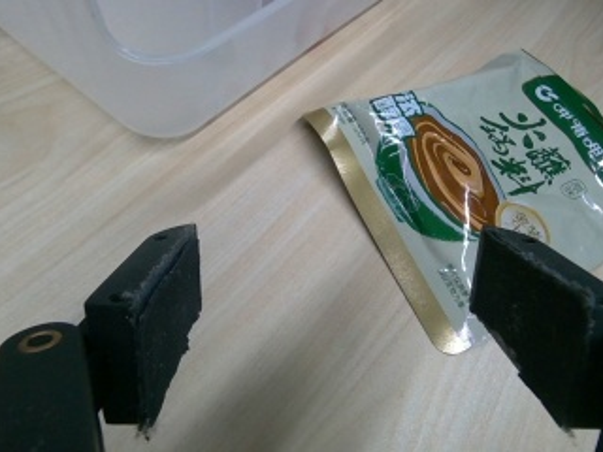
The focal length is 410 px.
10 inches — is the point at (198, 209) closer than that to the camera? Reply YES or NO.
YES

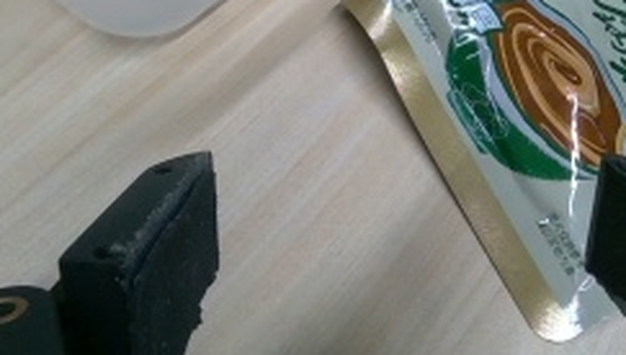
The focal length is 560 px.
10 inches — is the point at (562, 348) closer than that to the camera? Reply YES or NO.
YES

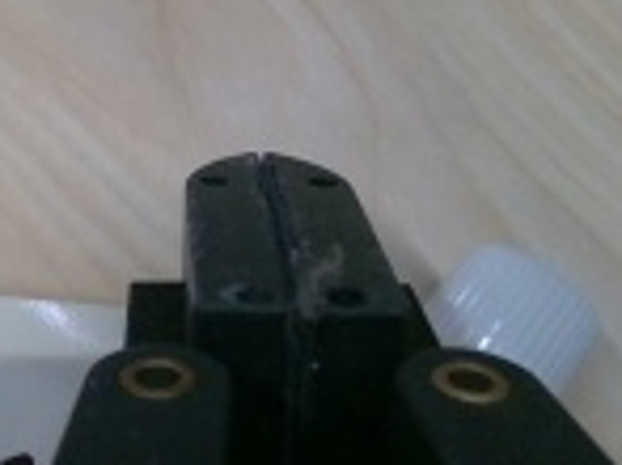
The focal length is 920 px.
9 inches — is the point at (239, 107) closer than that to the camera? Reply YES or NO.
YES

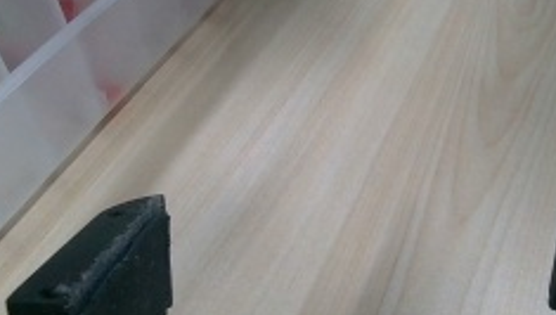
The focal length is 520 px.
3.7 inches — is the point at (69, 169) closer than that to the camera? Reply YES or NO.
NO

